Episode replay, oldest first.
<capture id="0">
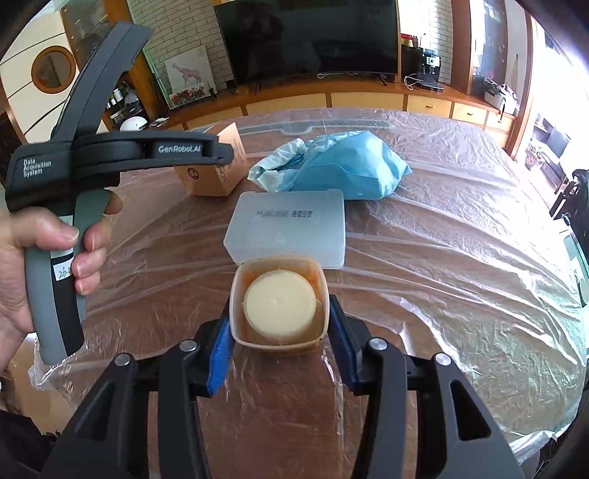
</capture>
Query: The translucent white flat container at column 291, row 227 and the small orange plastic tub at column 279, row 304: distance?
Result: Around 5.8 centimetres.
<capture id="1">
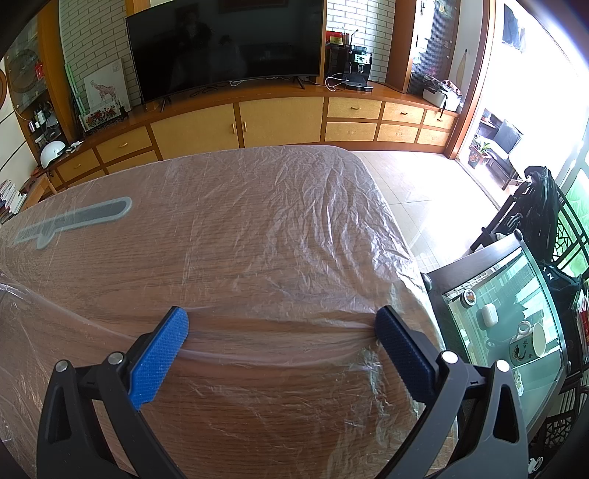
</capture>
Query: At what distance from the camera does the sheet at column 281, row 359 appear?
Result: It's 9.8 centimetres away.
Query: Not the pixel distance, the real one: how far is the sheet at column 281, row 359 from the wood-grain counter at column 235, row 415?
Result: It comes to 3.6 centimetres.
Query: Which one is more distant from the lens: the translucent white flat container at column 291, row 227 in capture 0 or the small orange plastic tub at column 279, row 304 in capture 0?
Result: The translucent white flat container sits farther back.
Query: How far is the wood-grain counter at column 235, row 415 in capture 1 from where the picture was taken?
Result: Around 8.1 centimetres.
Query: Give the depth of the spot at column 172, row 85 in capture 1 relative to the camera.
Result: About 106.3 centimetres.
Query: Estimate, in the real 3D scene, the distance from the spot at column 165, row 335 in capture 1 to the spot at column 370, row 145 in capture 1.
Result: About 186.6 centimetres.
